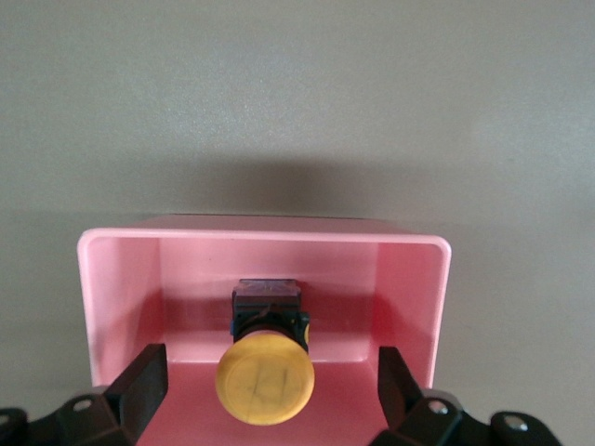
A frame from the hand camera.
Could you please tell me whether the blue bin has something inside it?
Yes, but the bin is pink.
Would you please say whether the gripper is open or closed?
The gripper is open, with its two black fingers apart.
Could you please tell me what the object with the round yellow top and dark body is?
It looks like a push button.
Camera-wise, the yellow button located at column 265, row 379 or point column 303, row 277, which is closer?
The yellow button located at column 265, row 379
